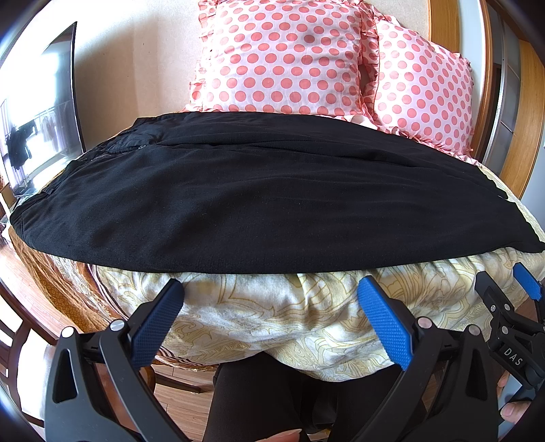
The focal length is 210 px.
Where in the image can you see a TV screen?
(37, 112)

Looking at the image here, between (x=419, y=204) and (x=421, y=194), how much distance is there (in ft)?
0.095

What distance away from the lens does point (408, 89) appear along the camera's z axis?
39.1cm

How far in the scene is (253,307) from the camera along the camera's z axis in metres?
0.108

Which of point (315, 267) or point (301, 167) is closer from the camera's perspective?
point (315, 267)

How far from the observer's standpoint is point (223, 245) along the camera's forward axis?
121 mm

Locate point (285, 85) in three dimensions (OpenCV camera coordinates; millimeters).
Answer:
(34, -332, 431)

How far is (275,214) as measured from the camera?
0.151m

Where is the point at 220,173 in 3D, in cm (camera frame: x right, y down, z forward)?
(-5.0, -4.7, 19.4)

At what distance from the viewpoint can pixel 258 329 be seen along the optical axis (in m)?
0.119

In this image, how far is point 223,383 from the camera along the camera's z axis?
0.821 feet

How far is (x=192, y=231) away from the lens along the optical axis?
12.9 centimetres

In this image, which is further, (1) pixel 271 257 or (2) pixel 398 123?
(2) pixel 398 123

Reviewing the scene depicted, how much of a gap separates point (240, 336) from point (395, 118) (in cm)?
60.0

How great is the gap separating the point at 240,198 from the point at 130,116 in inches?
30.72

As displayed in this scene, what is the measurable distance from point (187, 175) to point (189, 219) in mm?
70

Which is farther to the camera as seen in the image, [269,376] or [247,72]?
[247,72]

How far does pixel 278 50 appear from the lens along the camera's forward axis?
39.1cm
